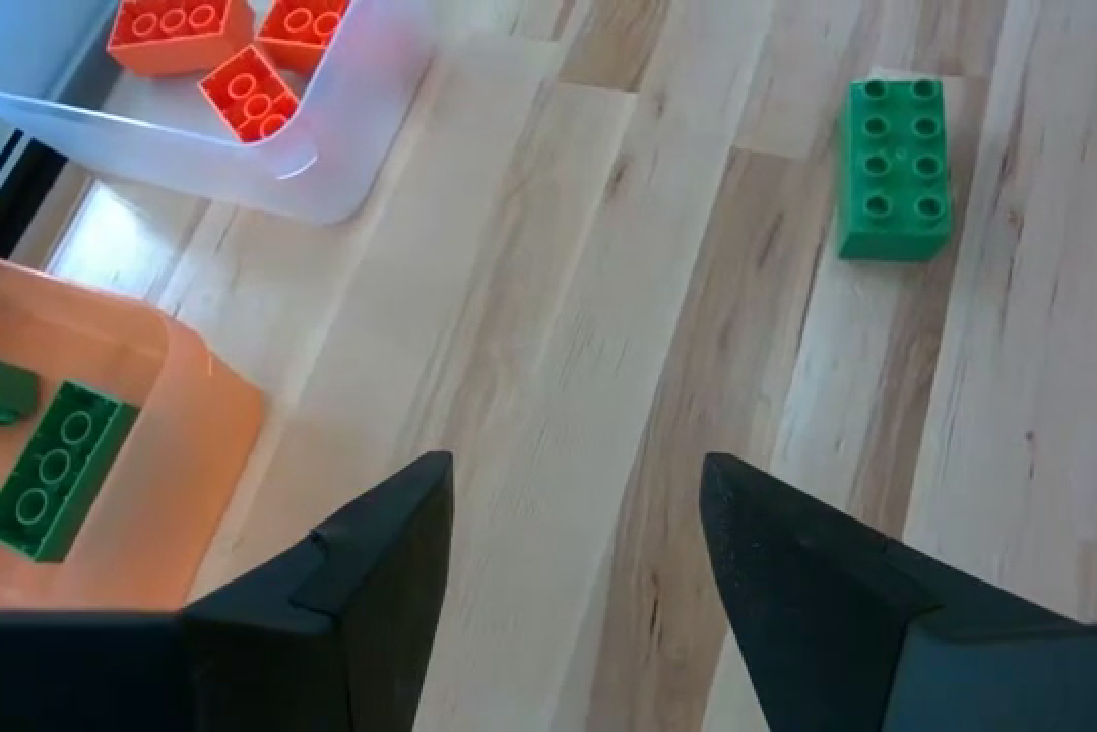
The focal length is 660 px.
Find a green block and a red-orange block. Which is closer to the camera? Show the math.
Green block: pixel (39, 509), depth: about 24.8 cm
Red-orange block: pixel (250, 94), depth: about 29.1 cm
Compare the depths: 24.8 < 29.1
Closer to the camera: green block
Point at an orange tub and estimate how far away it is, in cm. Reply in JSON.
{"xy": [88, 336], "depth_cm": 28.9}
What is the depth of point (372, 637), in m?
0.065
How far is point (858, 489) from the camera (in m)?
0.212
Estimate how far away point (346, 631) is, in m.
0.058
